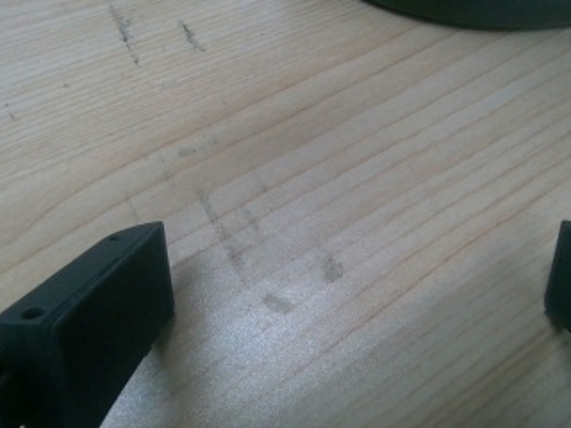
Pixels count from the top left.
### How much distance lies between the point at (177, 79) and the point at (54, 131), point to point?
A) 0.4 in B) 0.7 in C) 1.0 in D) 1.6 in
D)

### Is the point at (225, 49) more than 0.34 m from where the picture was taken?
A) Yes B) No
B)

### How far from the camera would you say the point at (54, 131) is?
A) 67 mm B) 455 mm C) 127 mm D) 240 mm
C)

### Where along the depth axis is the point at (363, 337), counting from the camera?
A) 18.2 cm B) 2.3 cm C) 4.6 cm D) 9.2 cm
D)

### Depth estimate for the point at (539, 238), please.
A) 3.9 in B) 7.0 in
A)

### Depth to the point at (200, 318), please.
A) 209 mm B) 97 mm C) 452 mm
B)

